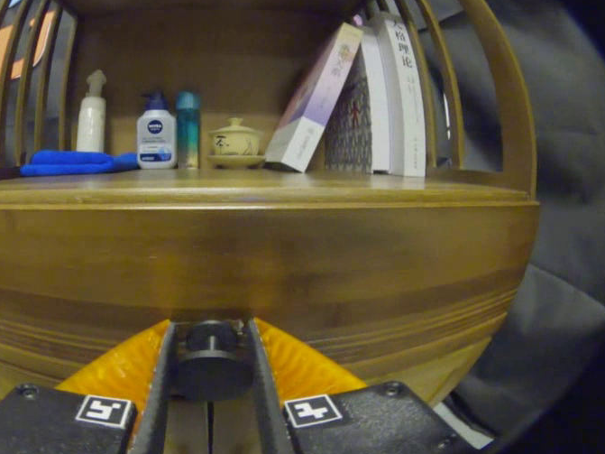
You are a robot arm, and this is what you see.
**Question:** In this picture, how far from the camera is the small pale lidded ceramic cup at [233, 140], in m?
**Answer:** 0.371

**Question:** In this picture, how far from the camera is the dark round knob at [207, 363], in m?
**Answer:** 0.096

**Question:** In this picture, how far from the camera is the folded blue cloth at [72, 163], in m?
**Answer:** 0.258

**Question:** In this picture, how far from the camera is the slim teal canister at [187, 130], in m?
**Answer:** 0.398

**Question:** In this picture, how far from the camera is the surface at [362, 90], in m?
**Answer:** 0.341

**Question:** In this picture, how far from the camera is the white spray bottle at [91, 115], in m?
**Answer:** 0.321

